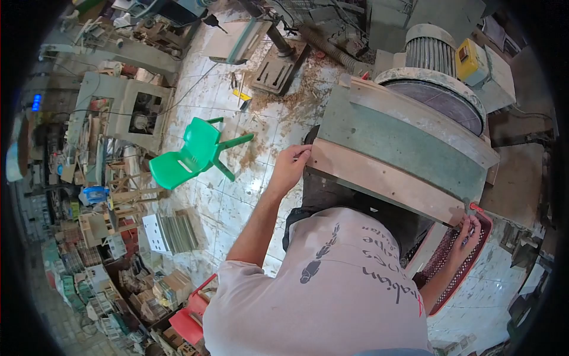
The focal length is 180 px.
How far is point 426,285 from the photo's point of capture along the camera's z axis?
0.29 metres

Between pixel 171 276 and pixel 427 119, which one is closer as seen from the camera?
pixel 427 119

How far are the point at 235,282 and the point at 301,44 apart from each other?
4.232ft

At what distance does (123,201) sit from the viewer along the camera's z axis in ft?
4.28

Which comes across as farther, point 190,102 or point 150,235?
point 190,102

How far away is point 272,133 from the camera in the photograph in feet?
3.70

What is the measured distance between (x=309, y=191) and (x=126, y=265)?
10.734 feet

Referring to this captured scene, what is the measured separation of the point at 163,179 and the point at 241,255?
715mm

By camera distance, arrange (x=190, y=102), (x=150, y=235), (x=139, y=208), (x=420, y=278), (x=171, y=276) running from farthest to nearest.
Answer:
(x=139, y=208) → (x=171, y=276) → (x=190, y=102) → (x=150, y=235) → (x=420, y=278)

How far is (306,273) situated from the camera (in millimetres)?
215

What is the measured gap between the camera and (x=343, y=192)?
57.3 centimetres

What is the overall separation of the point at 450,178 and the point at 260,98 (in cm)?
112.9

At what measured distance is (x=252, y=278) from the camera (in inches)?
9.35

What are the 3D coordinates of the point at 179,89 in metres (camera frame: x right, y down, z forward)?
(-1.059, -0.922, 1.427)

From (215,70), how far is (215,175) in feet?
2.96

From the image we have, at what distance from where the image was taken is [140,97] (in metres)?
1.33

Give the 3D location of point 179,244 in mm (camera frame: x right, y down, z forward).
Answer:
(-862, 505, 1235)

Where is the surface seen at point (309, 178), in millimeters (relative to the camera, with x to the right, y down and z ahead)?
(78, -12, 595)

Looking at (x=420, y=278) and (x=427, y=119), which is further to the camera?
(x=420, y=278)

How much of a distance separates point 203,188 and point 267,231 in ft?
3.83

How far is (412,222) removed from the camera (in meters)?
0.48

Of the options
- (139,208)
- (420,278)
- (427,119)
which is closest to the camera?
(427,119)

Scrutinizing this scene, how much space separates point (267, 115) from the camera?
1.13 meters
